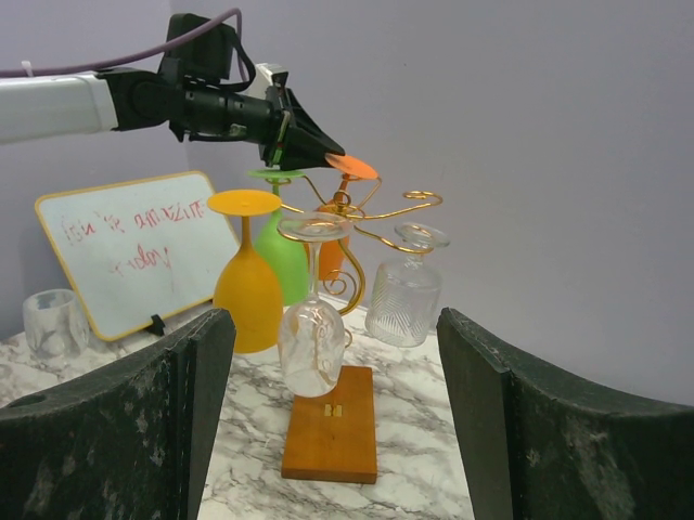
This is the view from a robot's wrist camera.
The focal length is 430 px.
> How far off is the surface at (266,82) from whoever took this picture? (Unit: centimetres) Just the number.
52.4
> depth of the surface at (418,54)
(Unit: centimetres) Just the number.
70.4
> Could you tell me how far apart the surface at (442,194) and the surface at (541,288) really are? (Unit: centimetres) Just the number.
24.3
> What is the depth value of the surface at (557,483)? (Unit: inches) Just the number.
2.5
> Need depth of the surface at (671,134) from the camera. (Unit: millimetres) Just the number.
589
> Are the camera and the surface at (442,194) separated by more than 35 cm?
Yep
